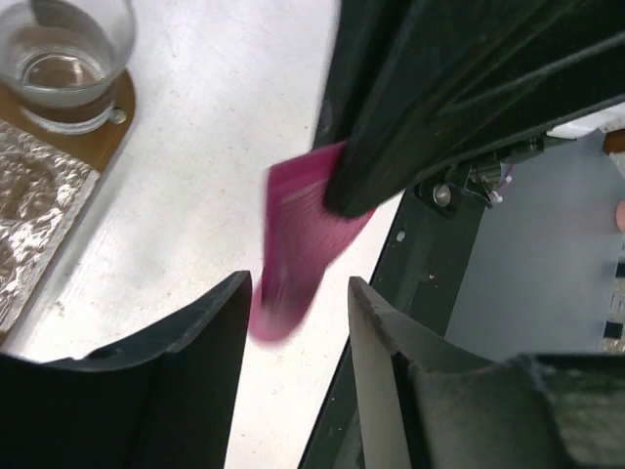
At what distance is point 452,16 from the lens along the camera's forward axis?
5.1cm

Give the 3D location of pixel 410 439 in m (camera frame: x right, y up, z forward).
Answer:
(0.016, -0.032, 0.061)

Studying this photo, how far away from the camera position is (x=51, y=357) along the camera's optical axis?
29.5cm

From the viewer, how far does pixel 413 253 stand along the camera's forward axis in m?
0.472

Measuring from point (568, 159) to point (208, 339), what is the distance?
73.7 cm

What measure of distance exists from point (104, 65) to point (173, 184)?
11.0 centimetres

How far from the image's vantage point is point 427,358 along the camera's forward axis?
0.235ft

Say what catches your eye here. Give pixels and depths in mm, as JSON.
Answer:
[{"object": "tray", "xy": [122, 109], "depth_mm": 303}]

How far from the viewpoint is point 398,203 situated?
46.5cm

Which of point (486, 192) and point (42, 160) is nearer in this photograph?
point (42, 160)

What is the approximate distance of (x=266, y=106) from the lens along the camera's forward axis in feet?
1.274

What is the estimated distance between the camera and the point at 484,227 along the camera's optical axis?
21.15 inches

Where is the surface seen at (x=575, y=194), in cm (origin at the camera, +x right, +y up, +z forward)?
(45.5, 7.5, 65.1)

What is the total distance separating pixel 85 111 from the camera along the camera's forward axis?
0.244 meters

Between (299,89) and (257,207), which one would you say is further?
(299,89)

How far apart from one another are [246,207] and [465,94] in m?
0.322

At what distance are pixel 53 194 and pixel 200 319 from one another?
0.169 m

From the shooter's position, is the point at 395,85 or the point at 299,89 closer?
the point at 395,85
